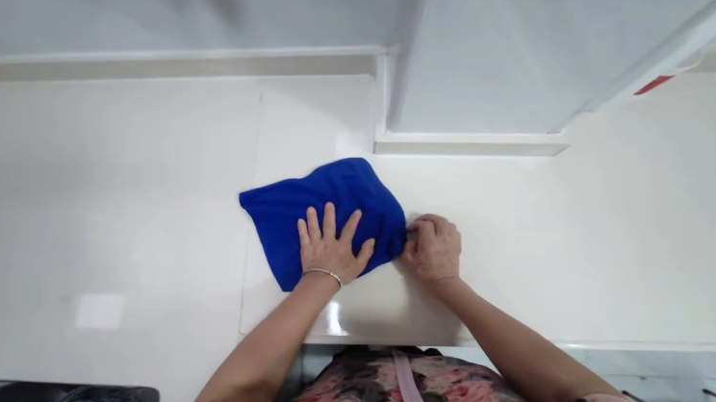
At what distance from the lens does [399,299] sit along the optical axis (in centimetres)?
44.2

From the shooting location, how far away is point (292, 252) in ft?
1.54

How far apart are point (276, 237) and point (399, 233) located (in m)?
0.19

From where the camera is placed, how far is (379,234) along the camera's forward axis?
19.04 inches

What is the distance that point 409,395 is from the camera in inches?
10.15

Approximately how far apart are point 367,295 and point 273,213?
220 mm

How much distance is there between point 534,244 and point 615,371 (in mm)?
1156

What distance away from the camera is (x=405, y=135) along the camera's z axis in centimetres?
51.7

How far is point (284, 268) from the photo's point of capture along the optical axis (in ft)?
1.50

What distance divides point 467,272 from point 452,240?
0.28 meters

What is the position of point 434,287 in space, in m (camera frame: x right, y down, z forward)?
(0.106, 0.157, 0.418)

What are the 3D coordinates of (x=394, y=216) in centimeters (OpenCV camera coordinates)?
(5.6, 3.3, 49.7)

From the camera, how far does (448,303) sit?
1.289ft

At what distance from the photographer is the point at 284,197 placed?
1.650 ft

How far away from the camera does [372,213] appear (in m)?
0.49

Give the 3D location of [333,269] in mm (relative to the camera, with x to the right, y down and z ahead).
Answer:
(-34, 124, 422)
